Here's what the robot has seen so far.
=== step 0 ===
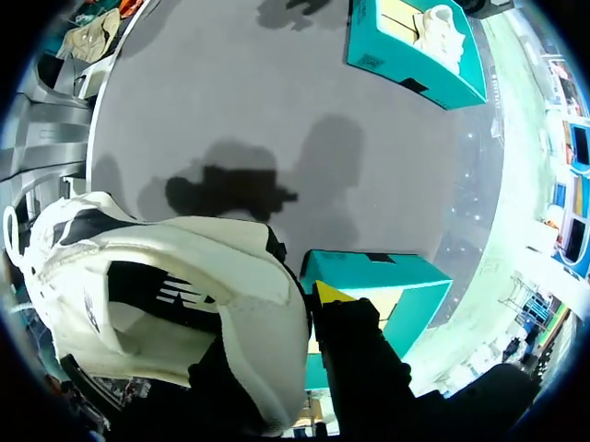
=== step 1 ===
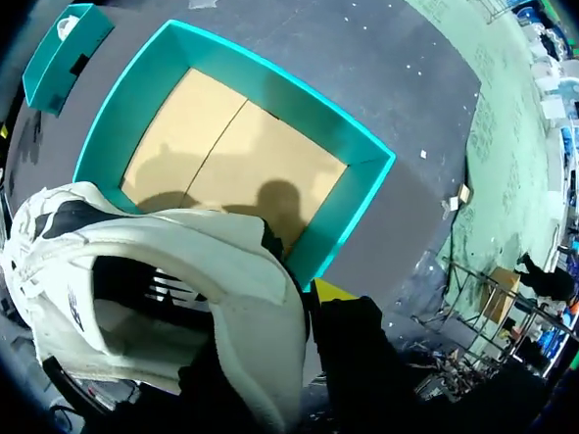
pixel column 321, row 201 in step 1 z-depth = 0.358 m
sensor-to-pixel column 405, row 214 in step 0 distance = 0.400 m
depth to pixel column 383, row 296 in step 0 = 0.449 m
